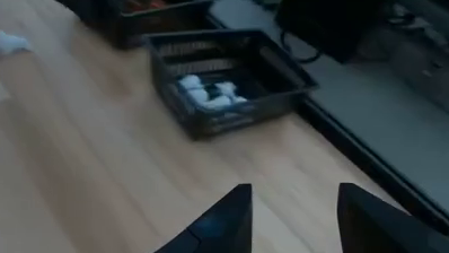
Is the fingertip distance to the white bin near (223, 83) shorter than 6in? Write 1 for yes and 0 for no.
Answer:
0
